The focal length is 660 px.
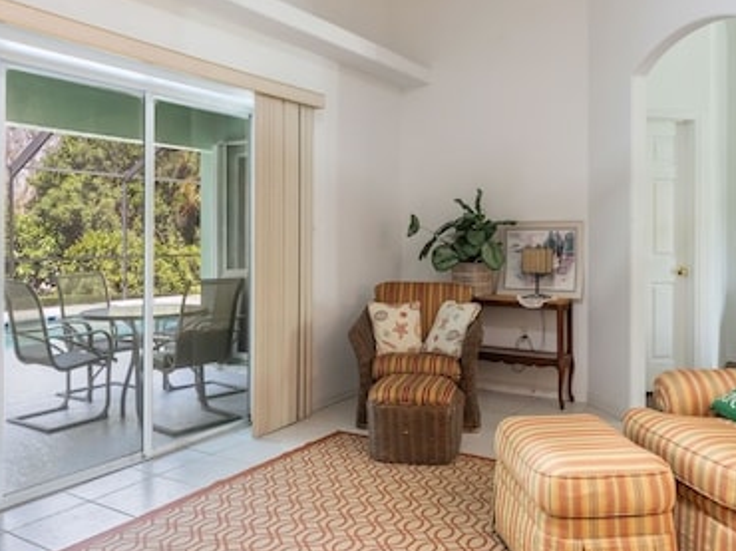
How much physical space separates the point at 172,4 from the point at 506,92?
2747 millimetres

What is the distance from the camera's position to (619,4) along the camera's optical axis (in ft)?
14.5

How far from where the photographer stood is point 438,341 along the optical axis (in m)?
4.55

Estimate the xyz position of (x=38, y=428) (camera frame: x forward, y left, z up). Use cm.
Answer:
(355, 175, -81)

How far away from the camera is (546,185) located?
5101 millimetres

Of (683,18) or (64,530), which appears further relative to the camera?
(683,18)

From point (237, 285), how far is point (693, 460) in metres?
3.00

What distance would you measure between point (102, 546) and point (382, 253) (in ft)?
11.0

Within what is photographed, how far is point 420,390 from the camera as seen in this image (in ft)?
12.4

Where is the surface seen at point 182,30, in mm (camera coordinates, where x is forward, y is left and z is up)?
(3660, 1048, 1384)

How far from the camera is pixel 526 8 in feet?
16.7

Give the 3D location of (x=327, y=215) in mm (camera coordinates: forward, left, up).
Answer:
(4961, 306, 458)

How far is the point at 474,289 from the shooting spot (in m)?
5.02

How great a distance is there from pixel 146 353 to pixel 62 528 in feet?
3.75

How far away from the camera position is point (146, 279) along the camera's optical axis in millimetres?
3899

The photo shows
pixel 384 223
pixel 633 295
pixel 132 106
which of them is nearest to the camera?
pixel 132 106

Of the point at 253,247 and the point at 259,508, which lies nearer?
the point at 259,508

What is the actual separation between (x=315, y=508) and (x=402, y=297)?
6.62ft

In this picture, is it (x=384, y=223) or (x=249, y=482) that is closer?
(x=249, y=482)

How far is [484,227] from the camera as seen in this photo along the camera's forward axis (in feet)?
16.4

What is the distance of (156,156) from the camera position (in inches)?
155

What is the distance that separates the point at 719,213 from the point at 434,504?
3754 mm

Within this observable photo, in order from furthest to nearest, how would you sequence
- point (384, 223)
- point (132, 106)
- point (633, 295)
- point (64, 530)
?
point (384, 223) → point (633, 295) → point (132, 106) → point (64, 530)
